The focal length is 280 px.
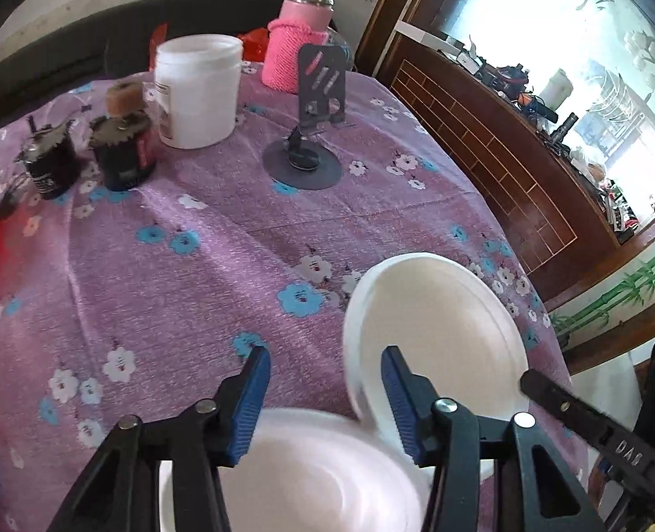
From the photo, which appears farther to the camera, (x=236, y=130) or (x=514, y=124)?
(x=514, y=124)

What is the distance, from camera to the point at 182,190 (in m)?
0.204

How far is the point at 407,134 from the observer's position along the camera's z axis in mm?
354

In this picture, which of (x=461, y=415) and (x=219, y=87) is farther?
(x=219, y=87)

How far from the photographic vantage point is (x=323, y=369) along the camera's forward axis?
169 millimetres

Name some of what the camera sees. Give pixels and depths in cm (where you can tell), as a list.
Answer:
- dark phone stand (309, 126): 21.6 cm
- pink-sleeved flask (297, 37)
- brown brick-patterned cabinet (483, 135): 71.8 cm
- white plate (443, 332): 16.6 cm
- purple flowered cloth (170, 270): 16.9 cm
- white jar (197, 91): 18.4 cm

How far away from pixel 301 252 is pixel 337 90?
0.151 m

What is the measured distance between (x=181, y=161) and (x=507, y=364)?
31.7 cm

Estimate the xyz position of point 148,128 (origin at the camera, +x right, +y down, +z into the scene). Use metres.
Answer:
(-0.148, -0.118, 0.173)

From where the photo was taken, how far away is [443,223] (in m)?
0.274

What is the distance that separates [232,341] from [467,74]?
1.030 meters

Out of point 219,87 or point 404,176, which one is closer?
point 219,87

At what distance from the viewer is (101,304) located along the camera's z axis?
141 millimetres

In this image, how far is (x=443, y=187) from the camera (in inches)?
11.91

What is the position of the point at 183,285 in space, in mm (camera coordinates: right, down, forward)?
(-97, 12, 167)

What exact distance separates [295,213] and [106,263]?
0.159 meters

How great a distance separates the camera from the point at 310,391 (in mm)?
160

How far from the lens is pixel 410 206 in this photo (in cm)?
27.2
